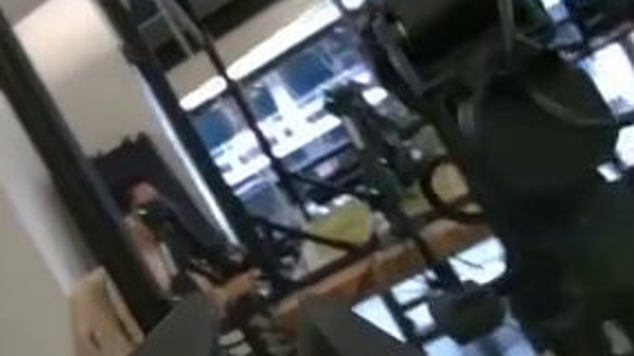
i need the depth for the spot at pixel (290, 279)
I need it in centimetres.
225.6cm.
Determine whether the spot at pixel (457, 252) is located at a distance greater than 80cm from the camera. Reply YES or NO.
YES.
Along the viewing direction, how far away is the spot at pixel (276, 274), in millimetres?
2377mm.
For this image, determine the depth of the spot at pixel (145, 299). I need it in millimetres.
752mm.
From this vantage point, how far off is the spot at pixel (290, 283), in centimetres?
220.6cm.
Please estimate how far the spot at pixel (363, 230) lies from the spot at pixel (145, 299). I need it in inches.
61.4in.
